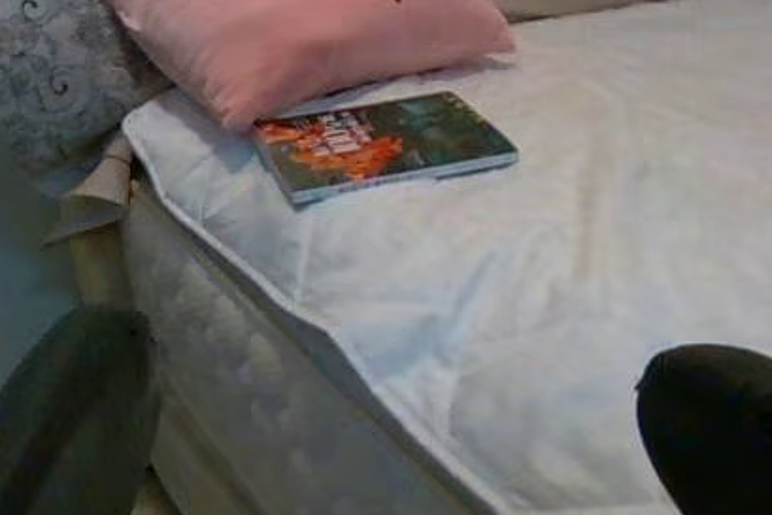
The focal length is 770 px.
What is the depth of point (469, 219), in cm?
56.1
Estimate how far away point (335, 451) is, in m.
0.547
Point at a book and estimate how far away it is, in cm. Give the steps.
Location: (386, 142)
Edges: (268, 166), (490, 123)
Size in the image = √((490 − 268)² + (166 − 123)²) = 226 px
True size ≈ 20.1 cm
Depth = focal length × true size / size in the image = 770 × 20.1 / 226 = 68.5 cm
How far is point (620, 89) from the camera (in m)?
0.788
